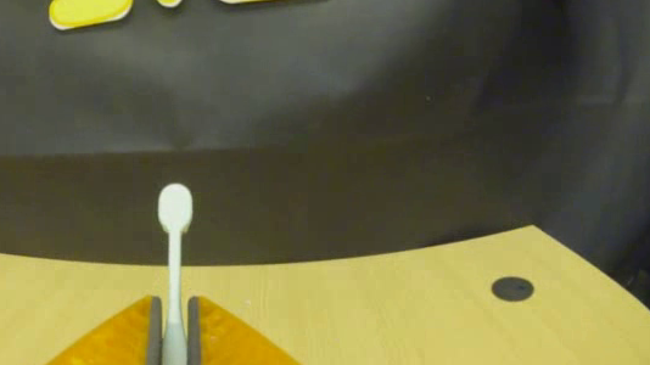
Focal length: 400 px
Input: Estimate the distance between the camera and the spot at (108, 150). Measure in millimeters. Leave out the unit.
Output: 379
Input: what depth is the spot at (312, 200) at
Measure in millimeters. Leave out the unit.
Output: 442
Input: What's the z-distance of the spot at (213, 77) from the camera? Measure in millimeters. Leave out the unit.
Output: 378
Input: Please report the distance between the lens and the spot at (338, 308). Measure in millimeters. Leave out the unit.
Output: 394
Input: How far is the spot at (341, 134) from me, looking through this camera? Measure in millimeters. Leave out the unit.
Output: 416
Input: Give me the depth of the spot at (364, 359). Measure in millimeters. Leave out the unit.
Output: 320
